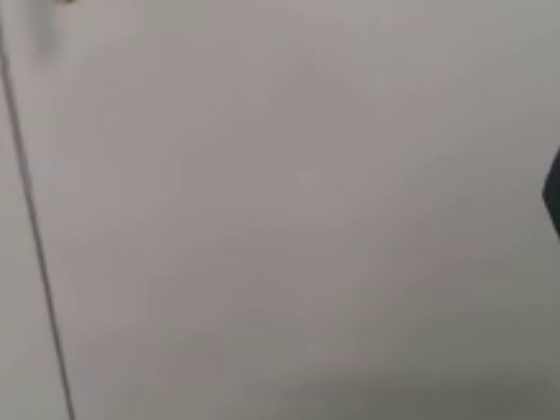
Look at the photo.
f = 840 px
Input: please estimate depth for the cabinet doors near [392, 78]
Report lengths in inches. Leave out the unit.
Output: 15.4
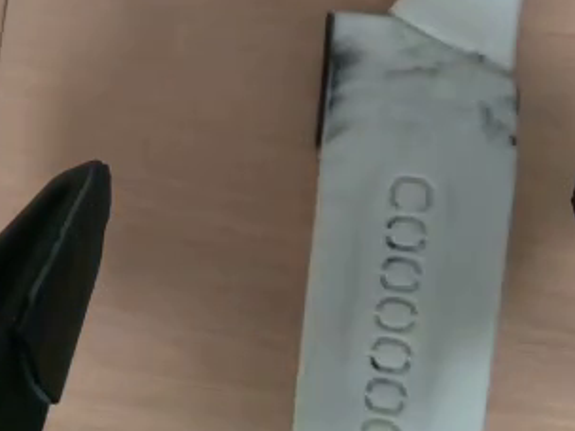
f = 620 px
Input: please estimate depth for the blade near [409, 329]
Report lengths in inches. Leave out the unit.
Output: 5.9
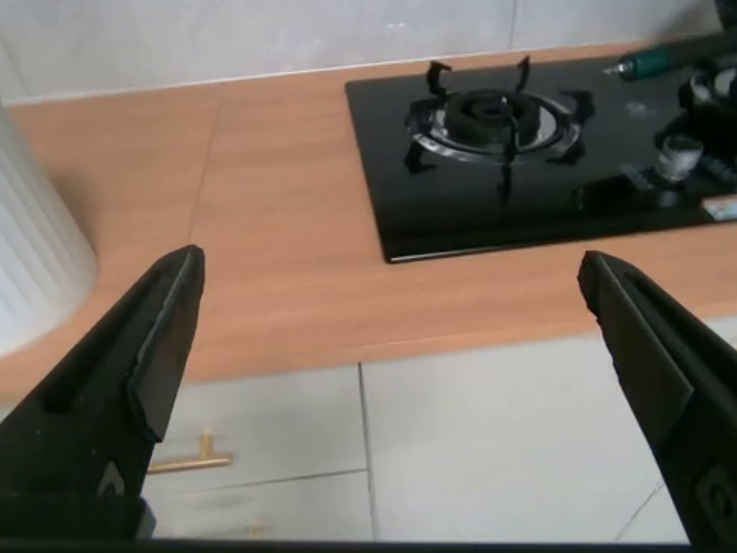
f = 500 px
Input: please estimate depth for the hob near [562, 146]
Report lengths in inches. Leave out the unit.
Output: 23.8
